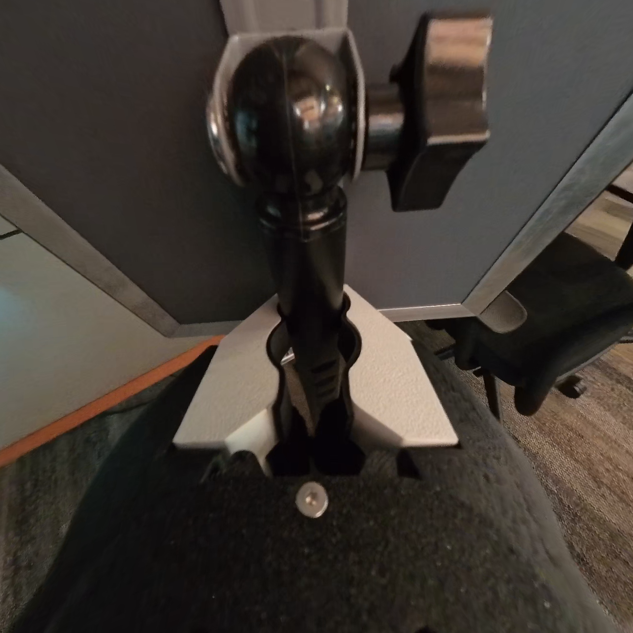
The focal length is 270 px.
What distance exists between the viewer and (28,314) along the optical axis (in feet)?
1.586

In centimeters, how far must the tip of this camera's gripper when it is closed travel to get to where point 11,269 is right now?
77.3

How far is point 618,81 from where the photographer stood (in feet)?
0.258

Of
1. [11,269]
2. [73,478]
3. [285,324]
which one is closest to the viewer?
[285,324]

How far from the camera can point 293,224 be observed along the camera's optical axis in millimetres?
66

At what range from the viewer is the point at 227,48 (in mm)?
55

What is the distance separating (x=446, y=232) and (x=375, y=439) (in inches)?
4.22

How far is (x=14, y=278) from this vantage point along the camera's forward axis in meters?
0.547

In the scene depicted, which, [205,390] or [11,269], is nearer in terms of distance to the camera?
[205,390]

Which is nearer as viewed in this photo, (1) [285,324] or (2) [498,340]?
(1) [285,324]

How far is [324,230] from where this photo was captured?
6.9cm

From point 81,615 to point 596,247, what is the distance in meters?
2.032

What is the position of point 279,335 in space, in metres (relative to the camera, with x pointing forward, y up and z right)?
(0.102, -0.007, -0.014)

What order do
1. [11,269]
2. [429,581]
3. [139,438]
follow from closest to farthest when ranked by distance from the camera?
[429,581]
[139,438]
[11,269]

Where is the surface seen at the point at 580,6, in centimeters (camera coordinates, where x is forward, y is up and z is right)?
(6.6, 7.7, 6.6)

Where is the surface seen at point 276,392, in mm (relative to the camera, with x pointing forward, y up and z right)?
(75, -22, -11)

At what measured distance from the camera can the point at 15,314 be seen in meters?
0.485

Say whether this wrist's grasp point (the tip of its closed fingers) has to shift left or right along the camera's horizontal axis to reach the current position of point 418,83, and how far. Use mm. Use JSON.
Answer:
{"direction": "right", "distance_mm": 19}

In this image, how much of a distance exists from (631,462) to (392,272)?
128.1 centimetres

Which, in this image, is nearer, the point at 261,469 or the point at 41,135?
the point at 261,469

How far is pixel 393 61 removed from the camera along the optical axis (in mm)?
73

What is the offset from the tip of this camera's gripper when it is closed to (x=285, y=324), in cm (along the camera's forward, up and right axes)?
(-4.5, -1.8, -1.2)

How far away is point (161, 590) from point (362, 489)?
0.114 ft

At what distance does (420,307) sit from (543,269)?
810 mm

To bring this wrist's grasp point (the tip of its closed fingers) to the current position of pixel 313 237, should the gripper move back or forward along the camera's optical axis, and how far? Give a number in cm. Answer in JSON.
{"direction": "back", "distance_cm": 8.3}

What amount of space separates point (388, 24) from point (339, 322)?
88 mm

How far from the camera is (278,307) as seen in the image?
0.114m
